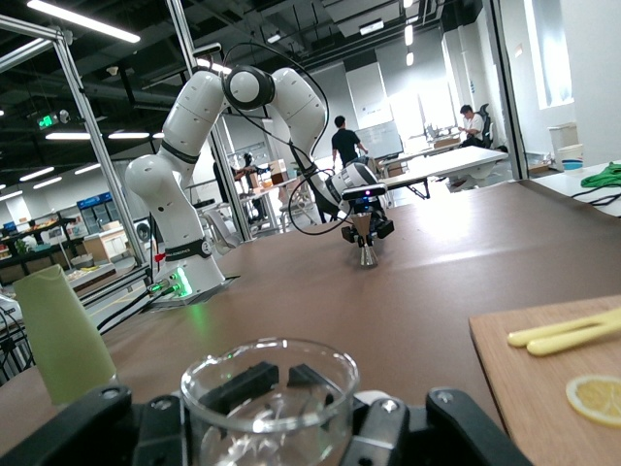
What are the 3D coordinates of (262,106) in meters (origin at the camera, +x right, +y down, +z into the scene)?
(-0.126, -0.320, 0.933)

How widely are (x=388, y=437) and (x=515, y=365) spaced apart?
0.348 metres

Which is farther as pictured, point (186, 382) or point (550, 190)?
point (550, 190)

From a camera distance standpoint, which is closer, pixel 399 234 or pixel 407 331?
pixel 407 331

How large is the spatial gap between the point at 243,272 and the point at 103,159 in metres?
1.173

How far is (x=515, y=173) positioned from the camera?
1371 mm

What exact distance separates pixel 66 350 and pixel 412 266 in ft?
2.048

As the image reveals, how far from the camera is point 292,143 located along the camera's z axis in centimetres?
101.1

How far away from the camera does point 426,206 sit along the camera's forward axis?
1400 mm

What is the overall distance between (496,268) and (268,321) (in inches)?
16.96

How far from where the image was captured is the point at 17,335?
51.98 inches

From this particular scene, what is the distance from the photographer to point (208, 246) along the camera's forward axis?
3.449 feet

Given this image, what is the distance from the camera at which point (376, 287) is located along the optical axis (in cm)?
73.8

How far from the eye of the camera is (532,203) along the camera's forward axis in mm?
1039

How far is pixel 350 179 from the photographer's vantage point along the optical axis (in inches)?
41.08

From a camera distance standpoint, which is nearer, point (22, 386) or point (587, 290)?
point (587, 290)

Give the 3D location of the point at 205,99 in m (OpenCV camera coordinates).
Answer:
(-0.265, -0.332, 0.918)
